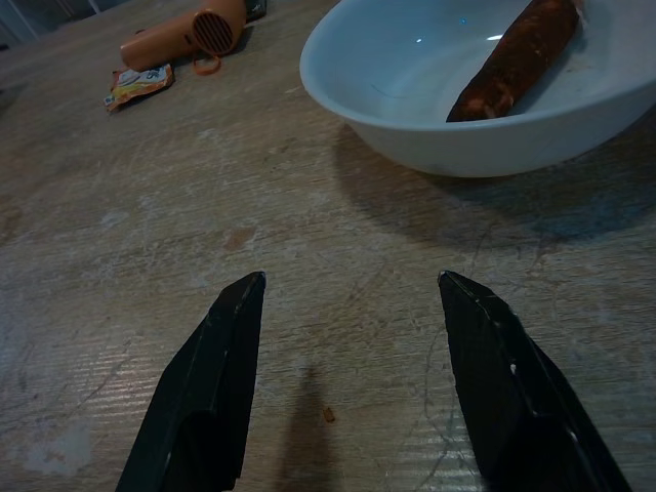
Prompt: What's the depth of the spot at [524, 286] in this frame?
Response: About 0.130 m from the camera.

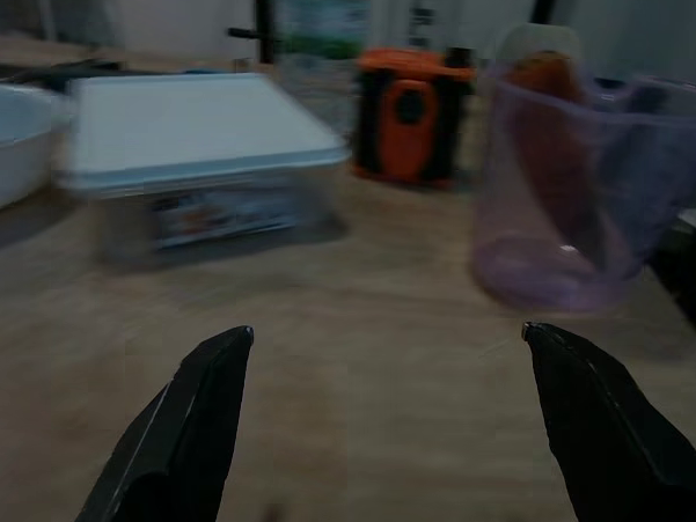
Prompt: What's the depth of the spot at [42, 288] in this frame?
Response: About 0.204 m from the camera.

